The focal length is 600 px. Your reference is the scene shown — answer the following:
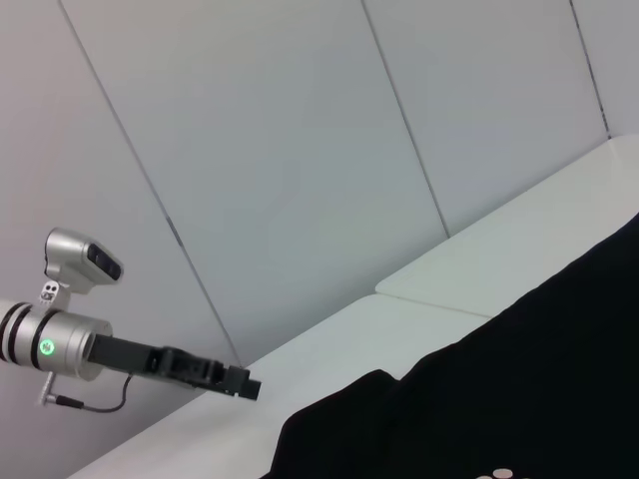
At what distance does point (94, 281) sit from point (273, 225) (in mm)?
311

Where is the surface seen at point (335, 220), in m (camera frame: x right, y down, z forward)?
(0.016, -0.033, 0.938)

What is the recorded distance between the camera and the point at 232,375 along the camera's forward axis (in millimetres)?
616

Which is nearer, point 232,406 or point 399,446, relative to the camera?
point 399,446

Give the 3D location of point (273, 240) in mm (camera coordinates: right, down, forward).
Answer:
(-79, 0, 908)

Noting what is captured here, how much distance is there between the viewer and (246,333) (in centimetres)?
91.2

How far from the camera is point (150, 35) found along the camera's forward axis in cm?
81.0

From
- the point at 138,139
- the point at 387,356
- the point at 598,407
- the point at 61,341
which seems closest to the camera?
the point at 598,407

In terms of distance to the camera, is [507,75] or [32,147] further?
[507,75]

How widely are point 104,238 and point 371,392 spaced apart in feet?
1.420

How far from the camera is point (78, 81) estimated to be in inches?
31.02

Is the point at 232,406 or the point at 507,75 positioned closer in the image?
the point at 232,406

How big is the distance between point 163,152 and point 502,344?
515mm

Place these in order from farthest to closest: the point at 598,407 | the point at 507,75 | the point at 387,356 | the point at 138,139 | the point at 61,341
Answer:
the point at 507,75 > the point at 138,139 > the point at 387,356 > the point at 61,341 > the point at 598,407

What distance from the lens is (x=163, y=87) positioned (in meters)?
0.826

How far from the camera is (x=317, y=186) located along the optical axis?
921mm

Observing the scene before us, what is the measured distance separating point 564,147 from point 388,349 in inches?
23.48

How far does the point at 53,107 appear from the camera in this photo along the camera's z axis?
2.564 ft

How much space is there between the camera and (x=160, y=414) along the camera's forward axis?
0.877 metres

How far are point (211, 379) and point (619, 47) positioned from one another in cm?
87.1

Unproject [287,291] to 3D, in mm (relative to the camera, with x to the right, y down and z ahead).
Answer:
(-59, 78, 926)

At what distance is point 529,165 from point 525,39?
0.211 meters

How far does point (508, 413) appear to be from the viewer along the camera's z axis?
0.507 metres
